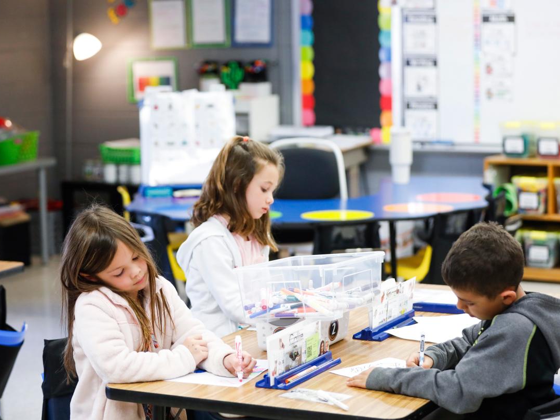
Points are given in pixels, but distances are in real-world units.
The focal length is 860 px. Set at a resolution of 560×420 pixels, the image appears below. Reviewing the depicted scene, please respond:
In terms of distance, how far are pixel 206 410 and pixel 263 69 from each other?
15.4 feet

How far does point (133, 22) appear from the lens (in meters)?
6.72

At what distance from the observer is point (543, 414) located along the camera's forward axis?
5.59 feet

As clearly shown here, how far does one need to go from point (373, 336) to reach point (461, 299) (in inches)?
15.0

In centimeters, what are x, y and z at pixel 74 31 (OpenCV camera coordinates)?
(-165, -144, 695)

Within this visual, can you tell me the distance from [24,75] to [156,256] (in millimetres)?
4086

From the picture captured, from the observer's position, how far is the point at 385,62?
5999 millimetres

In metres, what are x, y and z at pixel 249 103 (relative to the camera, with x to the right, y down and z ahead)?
(-0.21, -0.72, 5.86)

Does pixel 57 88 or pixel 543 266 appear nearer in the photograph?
pixel 543 266

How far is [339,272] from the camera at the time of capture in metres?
2.07

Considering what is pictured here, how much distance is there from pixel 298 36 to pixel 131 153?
4.84ft

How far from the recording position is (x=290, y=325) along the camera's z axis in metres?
2.04

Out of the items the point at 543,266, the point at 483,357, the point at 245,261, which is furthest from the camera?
the point at 543,266

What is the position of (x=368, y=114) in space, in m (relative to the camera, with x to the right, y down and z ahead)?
(0.62, -0.68, 6.09)

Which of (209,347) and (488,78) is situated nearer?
(209,347)

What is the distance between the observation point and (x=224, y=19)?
640cm

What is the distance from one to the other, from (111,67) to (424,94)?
8.30 ft

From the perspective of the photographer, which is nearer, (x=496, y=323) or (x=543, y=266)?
(x=496, y=323)

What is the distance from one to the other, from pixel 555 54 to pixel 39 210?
152 inches

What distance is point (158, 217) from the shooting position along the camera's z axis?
162 inches

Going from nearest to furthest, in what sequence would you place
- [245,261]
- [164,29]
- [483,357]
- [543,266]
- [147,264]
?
[483,357] < [147,264] < [245,261] < [543,266] < [164,29]

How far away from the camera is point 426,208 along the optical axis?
13.6ft

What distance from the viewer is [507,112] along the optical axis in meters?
5.67
